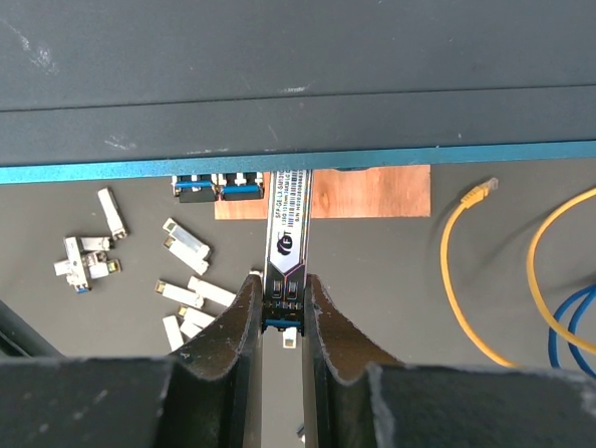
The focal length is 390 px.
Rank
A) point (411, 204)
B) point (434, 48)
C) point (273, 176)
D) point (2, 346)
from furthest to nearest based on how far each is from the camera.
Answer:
point (2, 346) > point (411, 204) > point (273, 176) > point (434, 48)

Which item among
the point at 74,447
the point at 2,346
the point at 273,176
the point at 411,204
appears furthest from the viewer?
the point at 2,346

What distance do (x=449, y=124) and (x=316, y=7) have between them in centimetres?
5.0

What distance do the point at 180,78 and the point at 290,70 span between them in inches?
1.24

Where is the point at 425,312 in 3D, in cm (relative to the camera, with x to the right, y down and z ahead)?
(13.6, 9.5, 41.7)

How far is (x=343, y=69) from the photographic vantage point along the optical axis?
11.2 cm

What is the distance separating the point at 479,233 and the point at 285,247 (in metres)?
0.34

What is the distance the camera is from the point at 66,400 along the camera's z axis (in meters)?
0.03

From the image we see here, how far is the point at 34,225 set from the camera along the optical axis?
0.42 metres

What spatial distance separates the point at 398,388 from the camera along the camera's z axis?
0.03 meters

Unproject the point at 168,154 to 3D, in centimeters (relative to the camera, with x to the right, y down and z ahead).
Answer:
(-3.8, -2.0, 11.3)

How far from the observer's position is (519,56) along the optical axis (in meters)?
0.11

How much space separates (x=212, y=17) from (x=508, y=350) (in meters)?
0.44

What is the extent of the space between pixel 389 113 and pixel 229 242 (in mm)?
325

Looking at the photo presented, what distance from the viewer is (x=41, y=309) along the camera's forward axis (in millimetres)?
427

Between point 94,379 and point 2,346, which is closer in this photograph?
point 94,379

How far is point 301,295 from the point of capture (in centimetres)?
12.6

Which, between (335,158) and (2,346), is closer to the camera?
(335,158)

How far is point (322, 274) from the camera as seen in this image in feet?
1.37

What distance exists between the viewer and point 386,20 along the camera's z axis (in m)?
0.11

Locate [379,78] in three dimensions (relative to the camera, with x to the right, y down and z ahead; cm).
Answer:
(2.3, -4.1, 11.2)

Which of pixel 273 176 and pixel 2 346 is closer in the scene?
pixel 273 176

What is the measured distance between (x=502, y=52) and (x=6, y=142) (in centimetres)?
14.5
